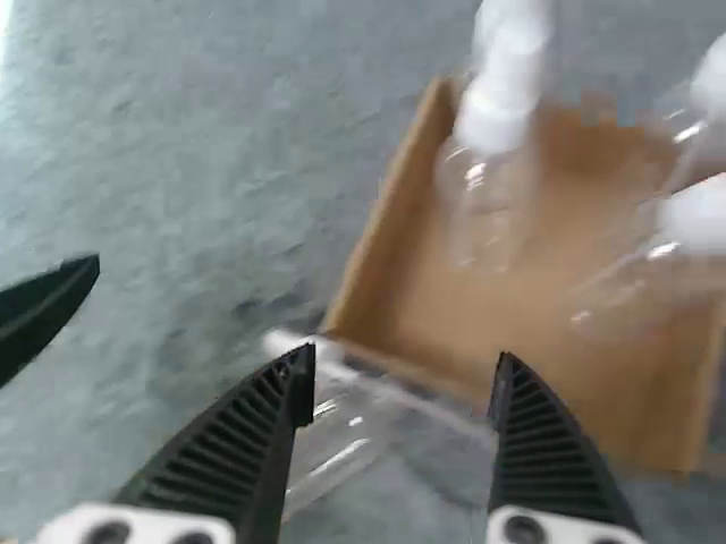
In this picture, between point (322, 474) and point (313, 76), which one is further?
point (313, 76)

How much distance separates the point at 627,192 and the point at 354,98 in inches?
7.21

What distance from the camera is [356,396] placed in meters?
0.273

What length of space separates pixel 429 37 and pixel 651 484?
0.299 m

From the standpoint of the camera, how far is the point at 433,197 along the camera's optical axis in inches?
12.41

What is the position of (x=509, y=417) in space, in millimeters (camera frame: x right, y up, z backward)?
(27, -29, -102)

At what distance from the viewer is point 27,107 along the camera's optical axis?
1.359 feet

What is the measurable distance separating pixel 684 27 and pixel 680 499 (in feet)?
1.016

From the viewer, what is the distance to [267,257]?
0.321 m

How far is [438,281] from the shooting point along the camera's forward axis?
301mm

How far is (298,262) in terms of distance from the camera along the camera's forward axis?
1.038 feet

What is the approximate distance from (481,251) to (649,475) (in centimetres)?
13.4

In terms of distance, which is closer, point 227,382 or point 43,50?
point 227,382

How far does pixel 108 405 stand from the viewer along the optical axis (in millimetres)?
299

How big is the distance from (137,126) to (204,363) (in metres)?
0.198

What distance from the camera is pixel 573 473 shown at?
0.086m

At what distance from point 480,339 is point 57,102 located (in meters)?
0.380

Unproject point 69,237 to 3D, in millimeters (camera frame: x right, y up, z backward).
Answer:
(-213, 25, -361)

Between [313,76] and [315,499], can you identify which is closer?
[315,499]

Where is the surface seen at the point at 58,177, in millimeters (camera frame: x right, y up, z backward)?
(-236, 72, -383)

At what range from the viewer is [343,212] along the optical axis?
1.055ft
